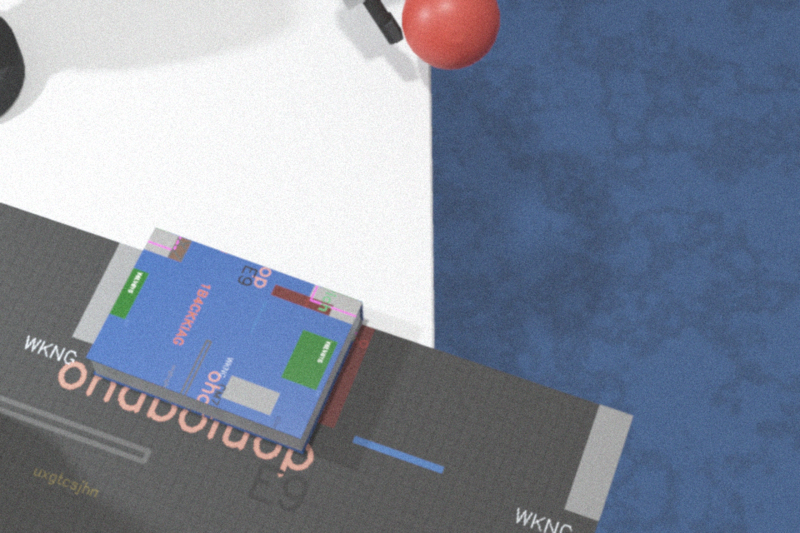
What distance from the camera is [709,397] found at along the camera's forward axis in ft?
6.701

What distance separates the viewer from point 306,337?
1.185 meters

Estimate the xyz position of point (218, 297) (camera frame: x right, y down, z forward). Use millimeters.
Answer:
(-137, 24, 1200)

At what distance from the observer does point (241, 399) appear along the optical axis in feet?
3.815

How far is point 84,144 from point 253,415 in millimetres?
296

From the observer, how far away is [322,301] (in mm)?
1199

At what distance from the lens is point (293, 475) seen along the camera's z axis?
117.0cm

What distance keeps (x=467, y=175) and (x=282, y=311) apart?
3.369 ft

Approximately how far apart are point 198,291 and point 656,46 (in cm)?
125.1

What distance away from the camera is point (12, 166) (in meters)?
1.293

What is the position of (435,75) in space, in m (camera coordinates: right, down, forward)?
(0.051, -0.274, 2.267)

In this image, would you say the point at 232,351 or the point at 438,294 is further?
the point at 438,294

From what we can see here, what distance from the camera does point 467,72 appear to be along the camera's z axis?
7.447 ft

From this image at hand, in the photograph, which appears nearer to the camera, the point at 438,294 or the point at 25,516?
the point at 25,516

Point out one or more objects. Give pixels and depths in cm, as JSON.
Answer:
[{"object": "book", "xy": [227, 339], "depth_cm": 118.5}]

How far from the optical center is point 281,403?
116.1cm

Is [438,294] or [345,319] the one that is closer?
[345,319]

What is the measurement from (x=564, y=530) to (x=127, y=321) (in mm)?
360
